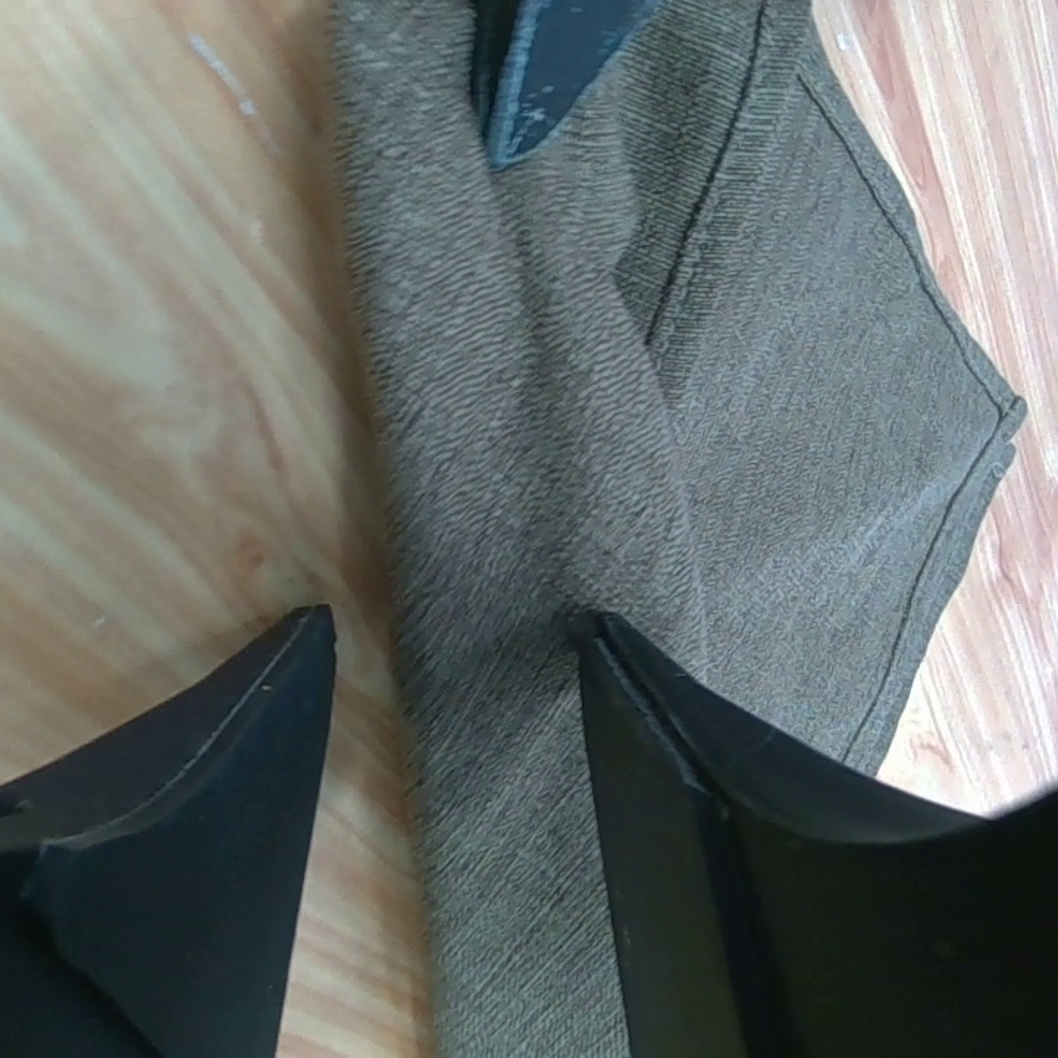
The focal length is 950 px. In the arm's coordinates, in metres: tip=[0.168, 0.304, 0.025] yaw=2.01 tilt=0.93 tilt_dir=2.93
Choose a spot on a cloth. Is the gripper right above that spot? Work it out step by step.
Cloth: at (700, 413)
Spot straight below the gripper: (447, 632)
Error right in the picture ≈ 0.070 m
Error up in the picture ≈ 0.030 m
Picture right, in the arm's axes = (cos(yaw), sin(yaw)) = (cos(2.01), sin(2.01)) = (-0.425, 0.905)
Picture up, in the arm's axes = (-sin(yaw), cos(yaw)) = (-0.905, -0.425)
Move = error right × picture right + error up × picture up = 0.070 × (-0.425, 0.905) + 0.030 × (-0.905, -0.425) = (-0.057, 0.051) m
Target = tip + move = (0.168, 0.304) + (-0.057, 0.051) = (0.111, 0.355) m
Distance to move = √((-0.057)² + 0.051²) = 0.076 m
Lined up (within 0.02 m)? 0.076 ≥ 0.02, so no
